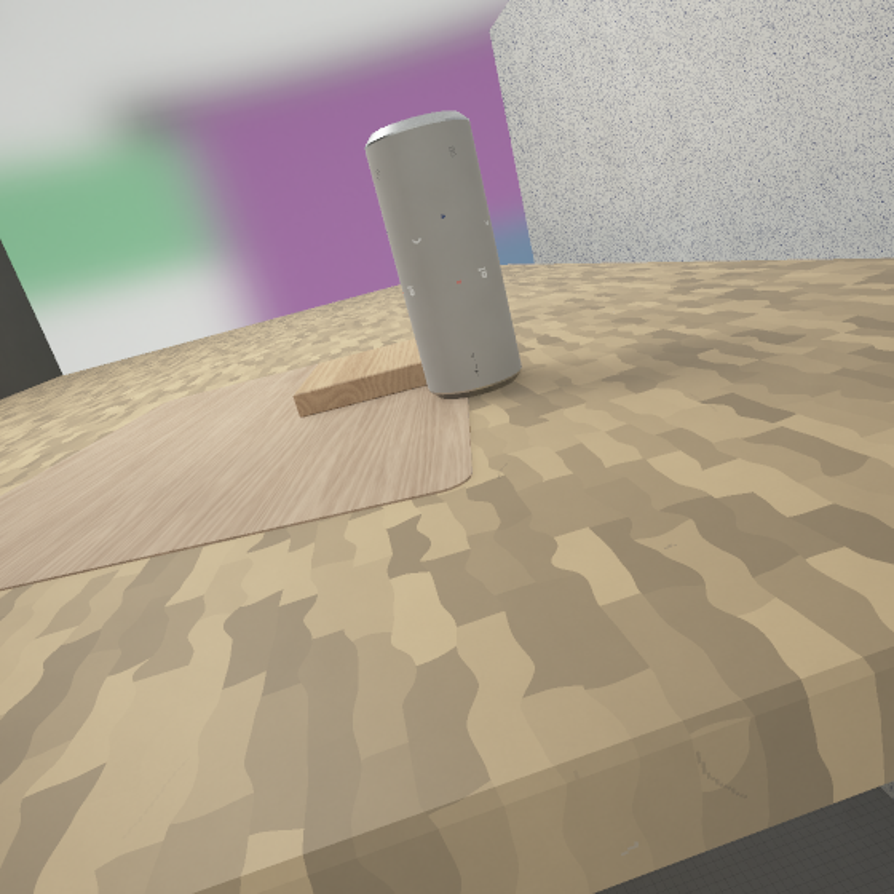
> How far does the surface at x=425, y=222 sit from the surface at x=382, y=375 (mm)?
106
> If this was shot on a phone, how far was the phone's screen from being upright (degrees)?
18
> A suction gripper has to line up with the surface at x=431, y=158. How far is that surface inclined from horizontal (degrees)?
90
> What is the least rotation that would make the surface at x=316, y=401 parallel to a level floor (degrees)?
90
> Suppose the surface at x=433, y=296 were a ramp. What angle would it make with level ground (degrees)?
90
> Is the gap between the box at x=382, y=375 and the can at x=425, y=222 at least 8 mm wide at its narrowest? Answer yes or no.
Yes.
